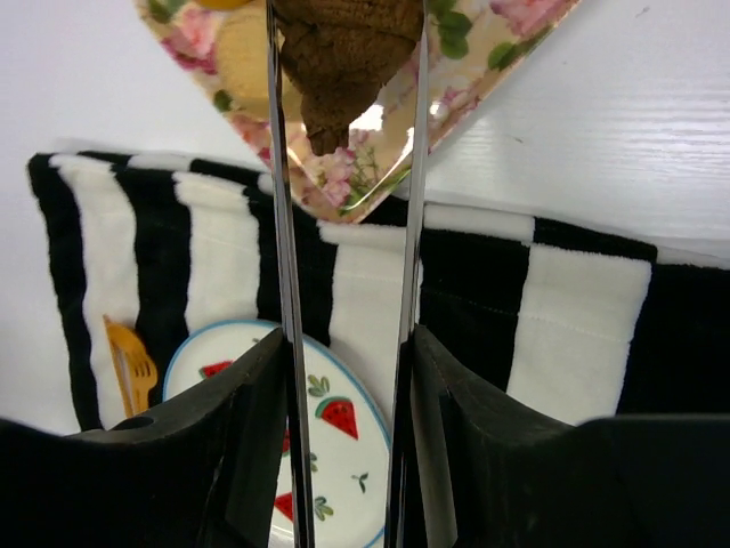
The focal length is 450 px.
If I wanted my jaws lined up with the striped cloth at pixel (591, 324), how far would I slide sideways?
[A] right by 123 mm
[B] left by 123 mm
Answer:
A
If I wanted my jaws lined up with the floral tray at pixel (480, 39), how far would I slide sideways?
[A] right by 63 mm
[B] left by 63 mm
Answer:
A
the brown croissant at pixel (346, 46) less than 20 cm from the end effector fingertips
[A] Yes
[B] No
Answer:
A
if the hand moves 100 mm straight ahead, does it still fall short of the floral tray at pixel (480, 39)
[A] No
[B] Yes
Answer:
B
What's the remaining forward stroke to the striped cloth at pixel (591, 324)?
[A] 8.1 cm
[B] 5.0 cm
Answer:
B
